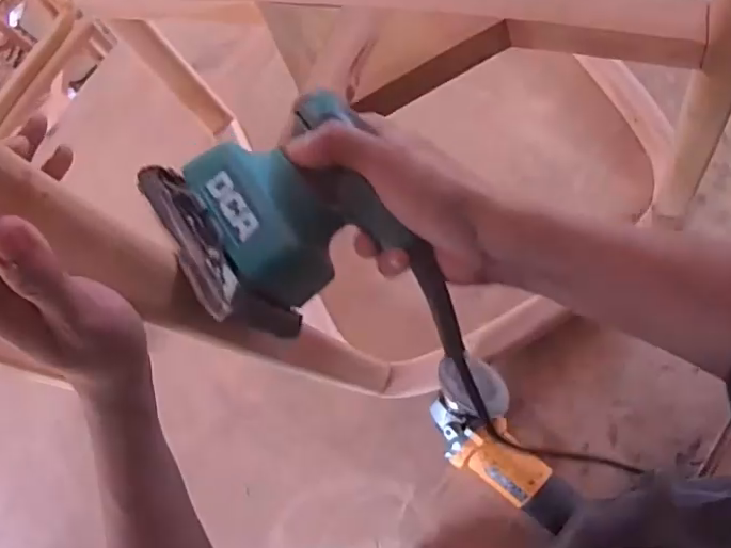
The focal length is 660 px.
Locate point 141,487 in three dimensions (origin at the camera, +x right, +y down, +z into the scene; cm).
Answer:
(-12.1, 11.8, 32.6)

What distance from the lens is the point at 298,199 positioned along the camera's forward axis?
1.205 feet

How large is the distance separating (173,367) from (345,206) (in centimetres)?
65.1

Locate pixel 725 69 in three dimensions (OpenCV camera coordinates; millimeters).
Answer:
(279, -152, 436)

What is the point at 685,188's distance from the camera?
2.161 feet

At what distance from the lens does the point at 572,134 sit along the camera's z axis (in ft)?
2.89

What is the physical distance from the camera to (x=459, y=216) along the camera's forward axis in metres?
0.34

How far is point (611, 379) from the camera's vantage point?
769 mm

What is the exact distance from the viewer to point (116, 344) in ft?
0.94

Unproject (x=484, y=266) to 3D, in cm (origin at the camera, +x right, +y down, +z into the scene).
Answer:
(6.6, -0.4, 36.0)

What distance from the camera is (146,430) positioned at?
0.33 meters

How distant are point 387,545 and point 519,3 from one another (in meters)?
0.66

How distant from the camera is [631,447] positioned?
741 mm

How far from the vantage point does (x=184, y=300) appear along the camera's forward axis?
0.36m
